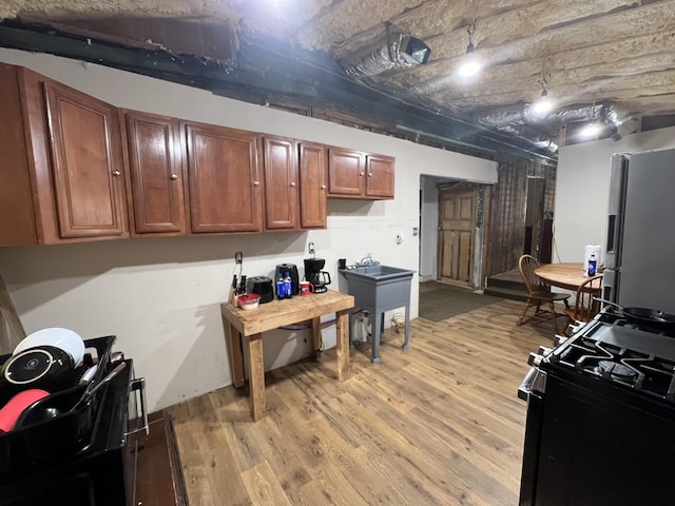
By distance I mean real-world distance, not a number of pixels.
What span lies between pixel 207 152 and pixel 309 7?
115 cm

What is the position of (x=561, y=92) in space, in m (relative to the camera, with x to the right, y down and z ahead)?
(2.44, -1.75, 3.13)

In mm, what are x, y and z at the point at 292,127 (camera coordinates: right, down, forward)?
(-410, -1154, 2631)

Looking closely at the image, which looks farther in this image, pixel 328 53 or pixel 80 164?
pixel 328 53

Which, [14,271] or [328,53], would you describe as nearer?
[14,271]

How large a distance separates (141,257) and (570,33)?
3478 mm

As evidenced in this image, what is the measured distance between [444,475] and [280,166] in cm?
235

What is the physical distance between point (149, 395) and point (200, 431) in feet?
1.66

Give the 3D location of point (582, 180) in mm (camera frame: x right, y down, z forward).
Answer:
(3624, -1068, 4246)

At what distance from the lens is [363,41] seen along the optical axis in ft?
7.30

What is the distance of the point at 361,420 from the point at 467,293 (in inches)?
154

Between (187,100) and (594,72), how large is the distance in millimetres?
3519

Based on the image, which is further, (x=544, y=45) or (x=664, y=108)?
(x=664, y=108)

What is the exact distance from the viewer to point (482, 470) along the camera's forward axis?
1.66 metres

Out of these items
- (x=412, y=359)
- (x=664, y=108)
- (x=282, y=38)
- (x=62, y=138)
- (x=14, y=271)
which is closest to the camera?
(x=62, y=138)

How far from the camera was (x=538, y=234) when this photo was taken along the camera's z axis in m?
6.51

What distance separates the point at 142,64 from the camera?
193 centimetres

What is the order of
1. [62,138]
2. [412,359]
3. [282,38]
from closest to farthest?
[62,138] < [282,38] < [412,359]

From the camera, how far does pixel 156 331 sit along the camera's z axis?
7.02 feet

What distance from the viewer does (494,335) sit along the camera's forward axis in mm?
3479

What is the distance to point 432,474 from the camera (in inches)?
64.6

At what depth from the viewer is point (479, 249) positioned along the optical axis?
531 centimetres

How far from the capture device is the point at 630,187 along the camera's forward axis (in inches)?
55.7
